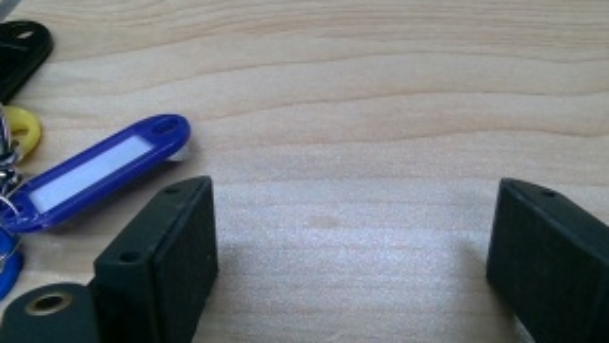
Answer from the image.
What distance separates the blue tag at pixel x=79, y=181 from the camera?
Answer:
around 10.8 centimeters
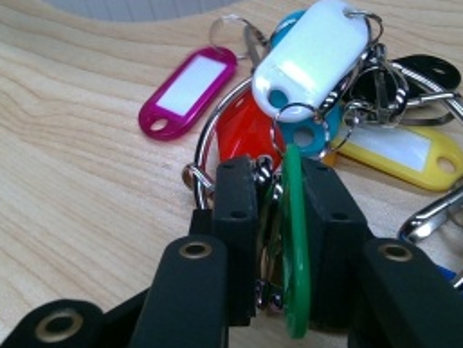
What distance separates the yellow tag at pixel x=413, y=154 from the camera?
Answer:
around 12.5 centimeters
